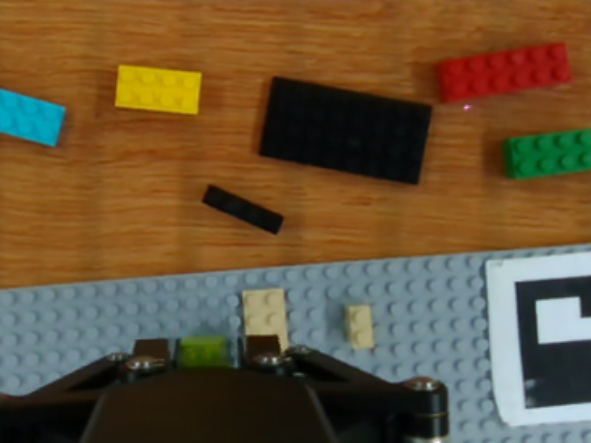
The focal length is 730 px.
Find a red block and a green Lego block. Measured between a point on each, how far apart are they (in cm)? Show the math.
Red block: at (530, 68), depth ≈ 28.0 cm
Green Lego block: at (548, 154), depth ≈ 28.1 cm
Gap across the image ≈ 3.4 cm
Depth gap = 28.1 − 28.0 = 0.1 cm
Total distance = √(gap across the image² + depth gap²) = √(3.4² + 0.1²) = 3.4 cm
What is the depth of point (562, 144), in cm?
27.9
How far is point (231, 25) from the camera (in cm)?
29.2
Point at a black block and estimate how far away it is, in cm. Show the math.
Pixel: (354, 133)
Edges: (267, 116), (426, 146)
Apparent size = √((426 − 267)² + (146 − 116)²) = 162 px
Real size ≈ 6.3 cm
Depth = focal length × real size / apparent size = 730 × 6.3 / 162 = 28.4 cm
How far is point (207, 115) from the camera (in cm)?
29.1
